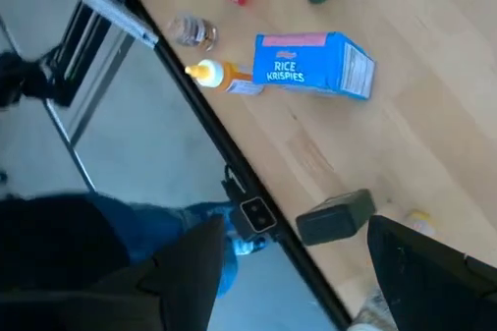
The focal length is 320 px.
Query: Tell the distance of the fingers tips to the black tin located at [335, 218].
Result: 193mm
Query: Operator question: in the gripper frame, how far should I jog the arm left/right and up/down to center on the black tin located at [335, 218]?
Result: right by 50mm, down by 85mm
